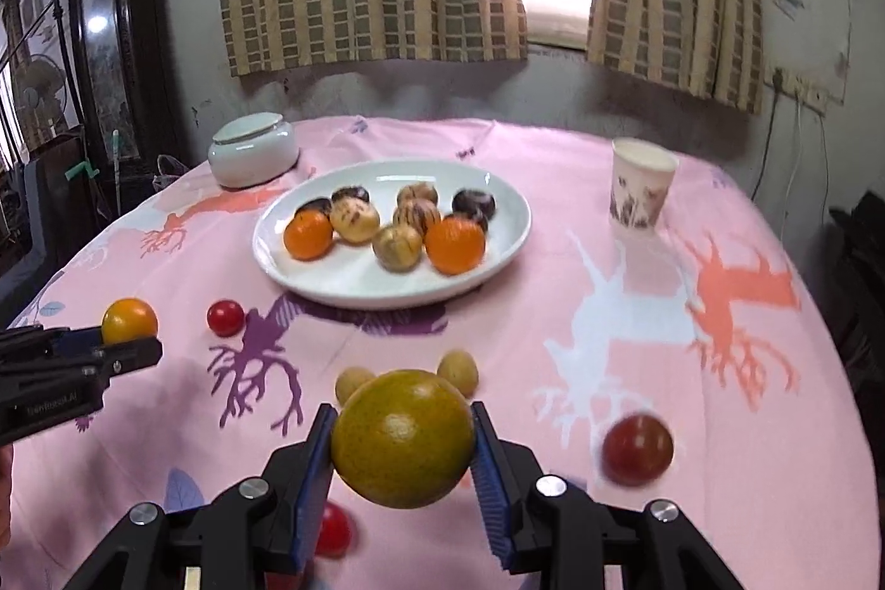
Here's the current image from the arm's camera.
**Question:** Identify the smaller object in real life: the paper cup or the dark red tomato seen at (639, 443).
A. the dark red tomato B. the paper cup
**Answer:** A. the dark red tomato

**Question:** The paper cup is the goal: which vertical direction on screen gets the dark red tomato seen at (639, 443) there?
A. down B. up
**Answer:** B. up

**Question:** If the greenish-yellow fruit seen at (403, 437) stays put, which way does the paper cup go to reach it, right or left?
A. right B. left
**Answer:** B. left

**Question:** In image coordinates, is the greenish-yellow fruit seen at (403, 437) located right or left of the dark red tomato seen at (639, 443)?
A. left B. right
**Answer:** A. left

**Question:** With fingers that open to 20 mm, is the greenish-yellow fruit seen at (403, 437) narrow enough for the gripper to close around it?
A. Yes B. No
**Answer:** B. No

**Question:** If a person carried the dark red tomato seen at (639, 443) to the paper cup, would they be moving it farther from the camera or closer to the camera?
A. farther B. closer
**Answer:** A. farther

